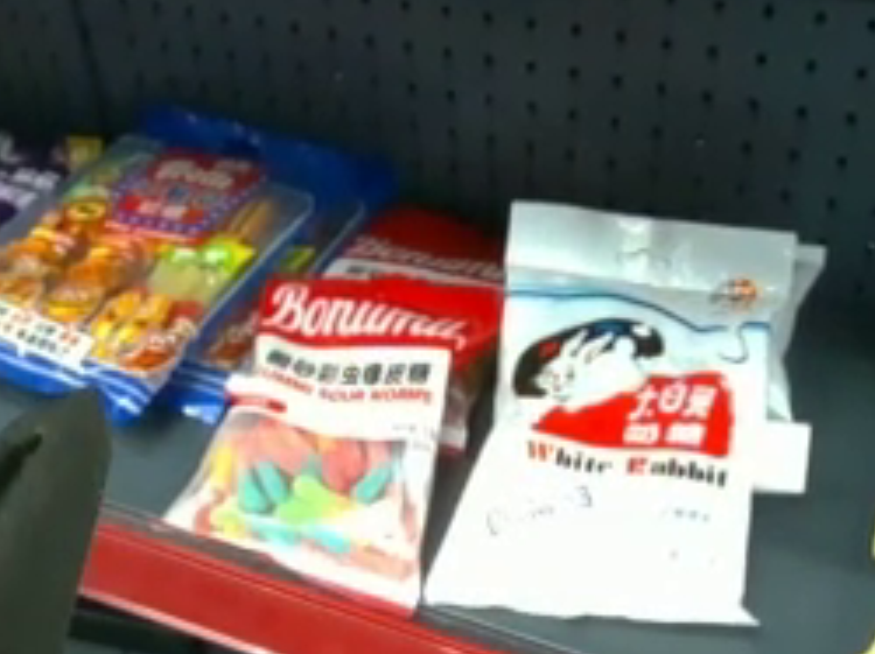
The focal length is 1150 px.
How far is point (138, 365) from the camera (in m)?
0.57
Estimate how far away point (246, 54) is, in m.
0.69
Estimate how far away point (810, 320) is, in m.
0.64
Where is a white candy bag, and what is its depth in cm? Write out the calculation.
Pixel: (600, 533)
Endpoints: (499, 405), (756, 436)
Apparent span = √((756 − 499)² + (436 − 405)²) = 259 px
True span ≈ 11.6 cm
Depth = focal length × true span ÷ apparent span = 1150 × 11.6 ÷ 259 = 51.5 cm
